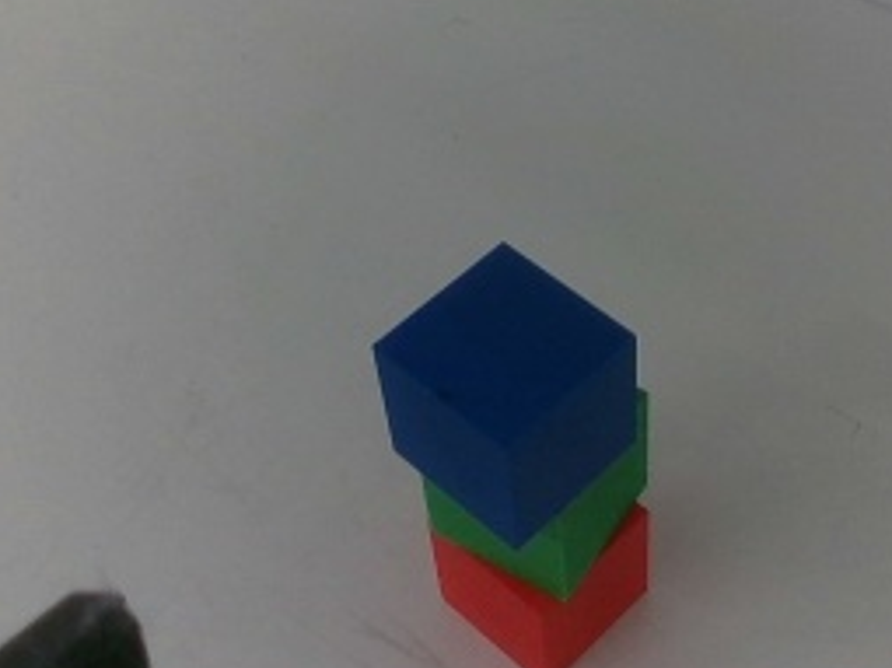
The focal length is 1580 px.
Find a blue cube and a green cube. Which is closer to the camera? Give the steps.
Blue cube: pixel (505, 365), depth ≈ 42.3 cm
Green cube: pixel (554, 561), depth ≈ 46.6 cm
Depths: 42.3 < 46.6
Answer: blue cube
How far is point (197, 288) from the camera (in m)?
0.621
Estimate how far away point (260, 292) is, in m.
0.621
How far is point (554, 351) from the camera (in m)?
0.425
